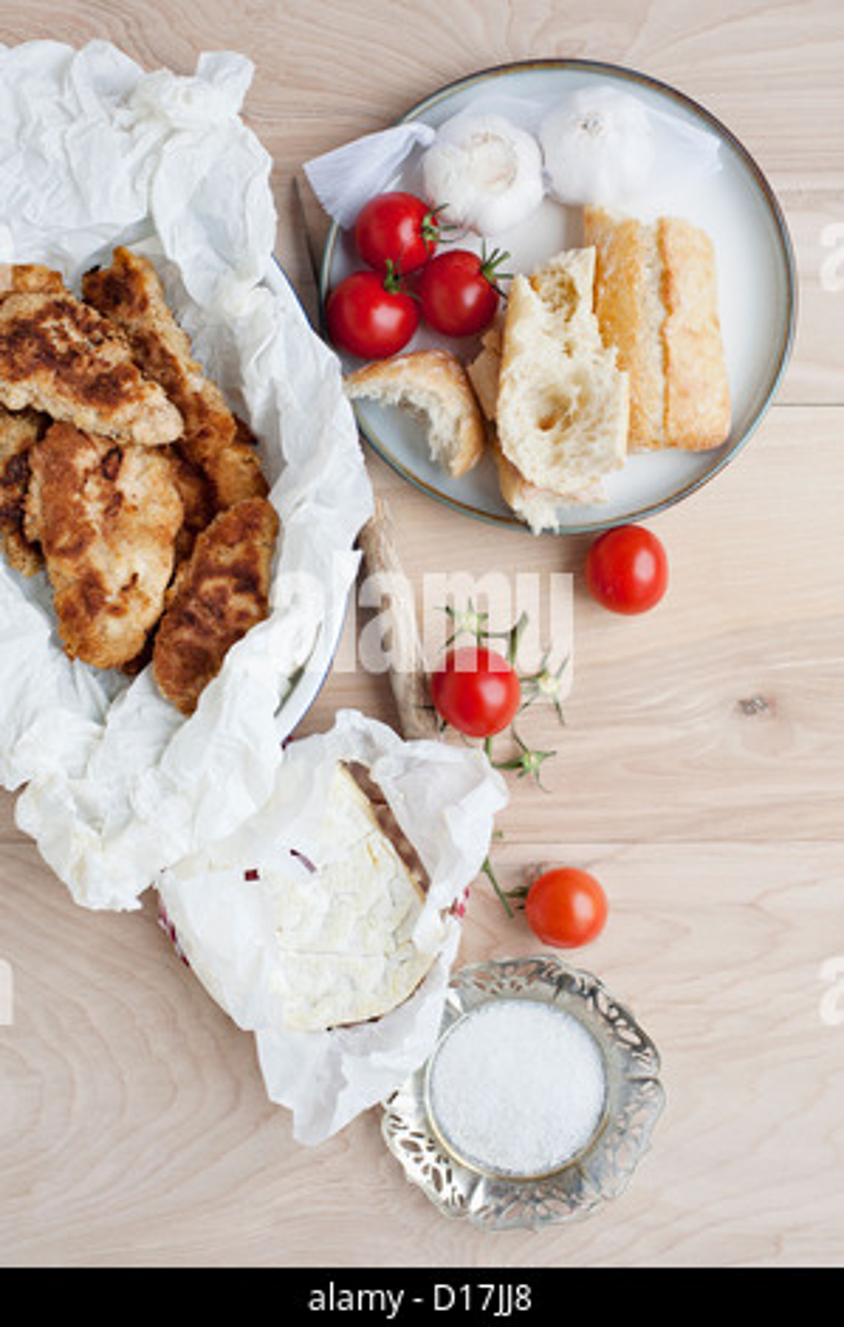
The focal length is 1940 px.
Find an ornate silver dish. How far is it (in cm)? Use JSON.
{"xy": [591, 1161], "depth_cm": 89.4}
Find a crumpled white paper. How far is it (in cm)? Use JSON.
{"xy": [249, 938], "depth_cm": 85.8}
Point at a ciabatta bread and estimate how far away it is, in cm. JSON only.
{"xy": [661, 328], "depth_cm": 84.1}
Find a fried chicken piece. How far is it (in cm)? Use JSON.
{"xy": [176, 376], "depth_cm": 81.1}
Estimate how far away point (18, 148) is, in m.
0.816
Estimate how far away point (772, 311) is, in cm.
86.6
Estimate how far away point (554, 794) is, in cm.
89.3
